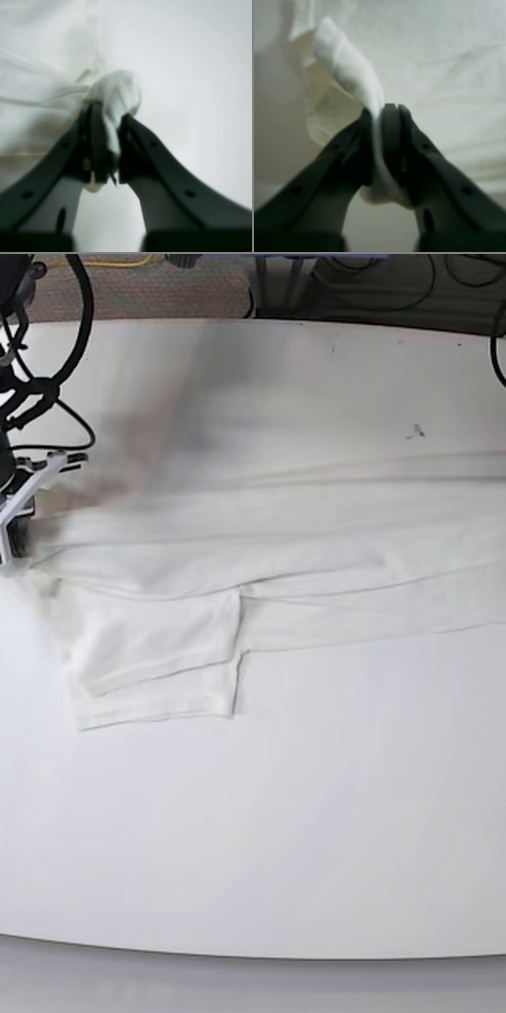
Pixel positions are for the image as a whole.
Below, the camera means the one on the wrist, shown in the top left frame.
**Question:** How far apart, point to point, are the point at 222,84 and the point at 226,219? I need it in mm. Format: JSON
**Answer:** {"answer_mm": 239}

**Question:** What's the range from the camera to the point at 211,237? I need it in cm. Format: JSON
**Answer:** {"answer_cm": 3.8}

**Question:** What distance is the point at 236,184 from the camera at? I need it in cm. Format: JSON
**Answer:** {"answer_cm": 24.1}

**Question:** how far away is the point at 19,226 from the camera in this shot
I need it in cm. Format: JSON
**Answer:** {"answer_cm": 4.4}

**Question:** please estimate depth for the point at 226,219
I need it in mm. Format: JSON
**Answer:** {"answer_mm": 51}

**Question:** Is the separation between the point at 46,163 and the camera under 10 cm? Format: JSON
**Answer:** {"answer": true}

